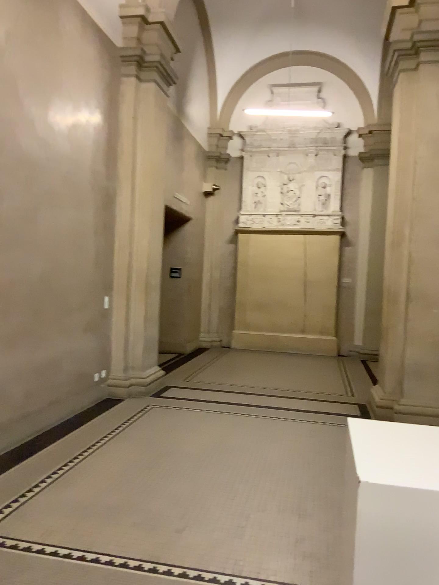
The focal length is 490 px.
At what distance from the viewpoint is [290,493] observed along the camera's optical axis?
3.37m

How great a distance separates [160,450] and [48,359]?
1.40 m

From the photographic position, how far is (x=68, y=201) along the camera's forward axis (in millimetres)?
4918

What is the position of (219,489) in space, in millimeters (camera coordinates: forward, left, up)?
(3408, 7, -1392)

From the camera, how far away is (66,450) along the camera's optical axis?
159 inches

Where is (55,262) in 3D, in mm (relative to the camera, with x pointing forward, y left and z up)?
(4664, 1590, 269)

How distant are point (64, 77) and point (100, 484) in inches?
150

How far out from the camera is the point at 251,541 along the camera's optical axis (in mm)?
2748

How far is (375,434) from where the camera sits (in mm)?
1643

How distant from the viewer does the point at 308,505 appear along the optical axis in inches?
126

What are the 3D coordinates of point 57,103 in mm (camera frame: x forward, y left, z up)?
(4668, 1570, 1808)

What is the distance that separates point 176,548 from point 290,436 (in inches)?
84.2

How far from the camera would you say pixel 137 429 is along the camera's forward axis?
182 inches

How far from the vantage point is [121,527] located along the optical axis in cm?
285

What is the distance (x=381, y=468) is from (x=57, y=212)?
13.4 feet

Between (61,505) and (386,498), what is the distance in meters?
2.49

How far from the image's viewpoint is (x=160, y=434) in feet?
14.9
